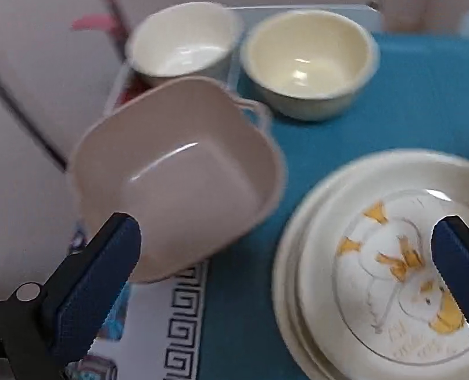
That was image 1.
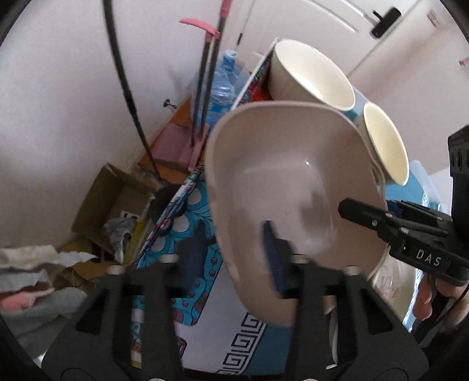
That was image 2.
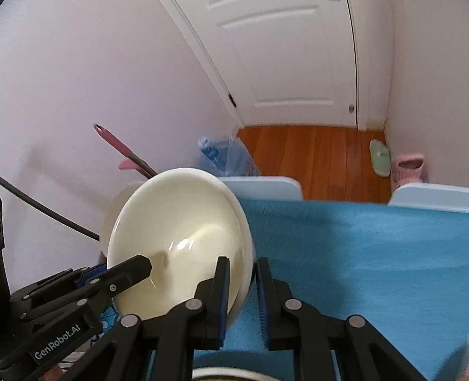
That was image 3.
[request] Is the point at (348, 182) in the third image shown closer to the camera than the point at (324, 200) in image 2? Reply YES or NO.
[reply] NO
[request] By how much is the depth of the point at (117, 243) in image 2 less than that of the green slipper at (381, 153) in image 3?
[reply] 20.6 centimeters
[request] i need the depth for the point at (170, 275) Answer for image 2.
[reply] ~6.4 centimeters
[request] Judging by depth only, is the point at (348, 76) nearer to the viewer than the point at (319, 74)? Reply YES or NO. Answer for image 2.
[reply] NO
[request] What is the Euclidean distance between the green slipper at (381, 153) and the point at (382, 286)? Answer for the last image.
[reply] ~100.9 centimeters
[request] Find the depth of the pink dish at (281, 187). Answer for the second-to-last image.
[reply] ~13.5 centimeters
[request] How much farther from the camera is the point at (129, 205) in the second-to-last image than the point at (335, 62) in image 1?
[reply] 44.5 centimeters
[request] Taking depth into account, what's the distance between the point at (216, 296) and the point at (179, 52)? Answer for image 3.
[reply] ~97.0 centimeters
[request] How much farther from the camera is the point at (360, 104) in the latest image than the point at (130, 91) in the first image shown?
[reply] 57.2 centimeters
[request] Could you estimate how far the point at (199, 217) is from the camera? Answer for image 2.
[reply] ~12.7 centimeters
